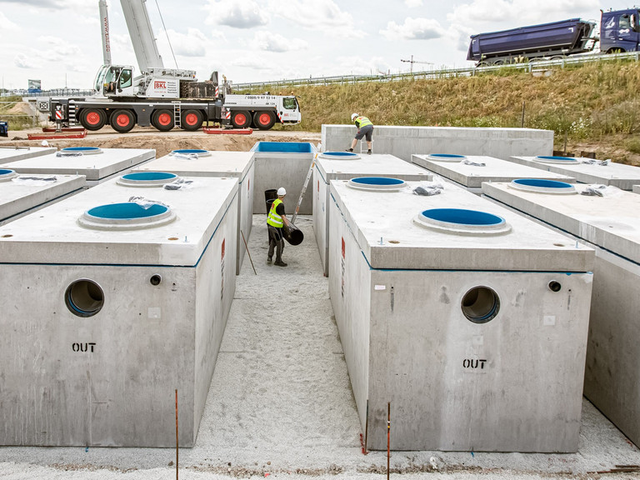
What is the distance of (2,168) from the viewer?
832cm

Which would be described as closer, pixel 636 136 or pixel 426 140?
pixel 426 140

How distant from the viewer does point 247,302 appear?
28.4 ft

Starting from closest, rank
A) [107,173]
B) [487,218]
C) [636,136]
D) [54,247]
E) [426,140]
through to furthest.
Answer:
1. [54,247]
2. [487,218]
3. [107,173]
4. [426,140]
5. [636,136]

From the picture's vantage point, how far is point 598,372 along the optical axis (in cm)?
548

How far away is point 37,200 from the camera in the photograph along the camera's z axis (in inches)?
273

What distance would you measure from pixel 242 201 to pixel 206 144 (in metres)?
14.8

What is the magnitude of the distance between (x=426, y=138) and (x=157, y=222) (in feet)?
37.9

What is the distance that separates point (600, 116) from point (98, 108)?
21.1 m

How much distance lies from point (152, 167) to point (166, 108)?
18.7 m

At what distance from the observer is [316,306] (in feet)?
28.1

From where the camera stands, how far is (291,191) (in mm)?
15016

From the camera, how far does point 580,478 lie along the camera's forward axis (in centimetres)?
447

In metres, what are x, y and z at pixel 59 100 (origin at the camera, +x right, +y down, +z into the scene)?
(-11.36, -6.08, 27.54)

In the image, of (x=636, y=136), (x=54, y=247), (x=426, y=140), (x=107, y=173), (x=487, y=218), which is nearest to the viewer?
(x=54, y=247)

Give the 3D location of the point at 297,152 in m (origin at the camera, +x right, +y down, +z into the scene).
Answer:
(-0.57, -2.09, 15.46)

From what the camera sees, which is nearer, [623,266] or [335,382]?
[623,266]

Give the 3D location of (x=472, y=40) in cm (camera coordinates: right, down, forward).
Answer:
(955, -1260, 4111)

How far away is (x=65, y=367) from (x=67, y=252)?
85 cm

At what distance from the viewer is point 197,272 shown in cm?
460

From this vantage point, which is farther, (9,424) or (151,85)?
(151,85)

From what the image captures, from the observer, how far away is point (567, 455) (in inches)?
189

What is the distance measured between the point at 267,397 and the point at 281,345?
1.39 meters
